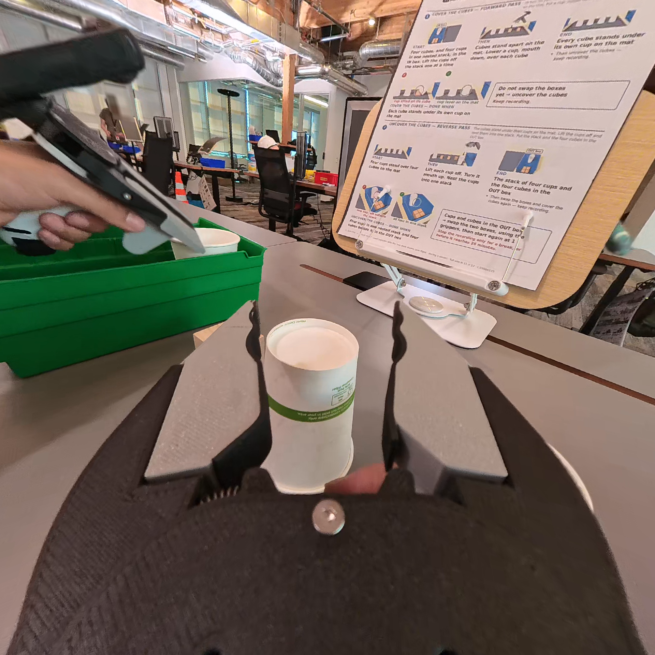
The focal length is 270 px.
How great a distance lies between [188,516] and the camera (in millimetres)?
50

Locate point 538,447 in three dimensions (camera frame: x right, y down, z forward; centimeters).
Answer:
(5.1, 2.9, 6.6)

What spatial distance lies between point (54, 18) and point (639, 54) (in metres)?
7.797

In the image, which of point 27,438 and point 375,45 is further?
point 375,45

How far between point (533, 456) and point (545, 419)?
12.46 inches

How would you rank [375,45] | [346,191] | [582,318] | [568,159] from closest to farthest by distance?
[568,159] → [346,191] → [582,318] → [375,45]

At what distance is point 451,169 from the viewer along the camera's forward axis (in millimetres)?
364

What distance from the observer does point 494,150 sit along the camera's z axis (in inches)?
13.35

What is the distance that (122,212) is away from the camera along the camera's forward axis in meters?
0.250

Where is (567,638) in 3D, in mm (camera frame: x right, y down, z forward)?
(33, 43, 38)

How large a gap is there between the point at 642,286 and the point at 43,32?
28.358 ft

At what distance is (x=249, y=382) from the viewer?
84mm

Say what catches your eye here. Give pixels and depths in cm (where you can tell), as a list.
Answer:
- green band (311, 414)
- white stand (425, 311)
- printed instruction sheet (496, 141): 33.8 cm

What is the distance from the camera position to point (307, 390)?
0.547 feet

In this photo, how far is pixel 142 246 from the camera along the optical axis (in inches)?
11.33

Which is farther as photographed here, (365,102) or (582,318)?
(582,318)

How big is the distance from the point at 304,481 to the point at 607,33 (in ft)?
1.748

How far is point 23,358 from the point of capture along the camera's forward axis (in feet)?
0.844
